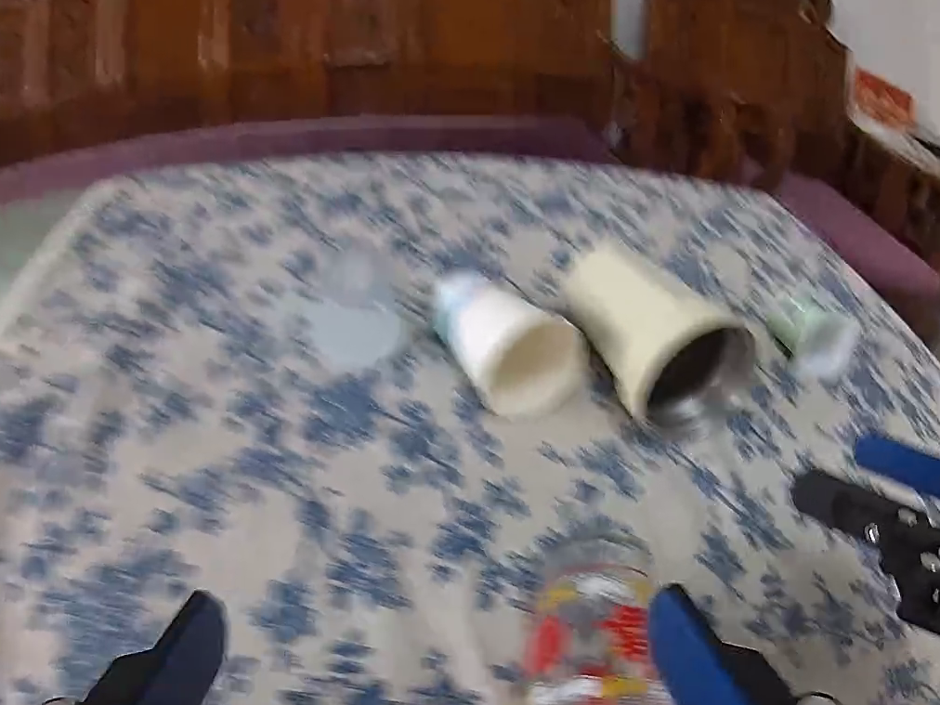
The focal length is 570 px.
Estimate the physical length of the white paper cup @ (524,358) from the picture.
Options: 0.165 m | 0.404 m | 0.105 m | 0.258 m
0.105 m
How wide do my fingers need to spread to hold the white paper cup @ (524,358)?
Options: 0.085 m | 0.059 m
0.059 m
Distance from the white paper cup @ (524,358) to the tall cream tumbler @ (653,349)?
Options: 0.046 m | 0.077 m
0.077 m
How much distance separates the camera from the white paper cup @ (524,358)?
Options: 0.718 m | 0.336 m | 1.535 m
0.336 m
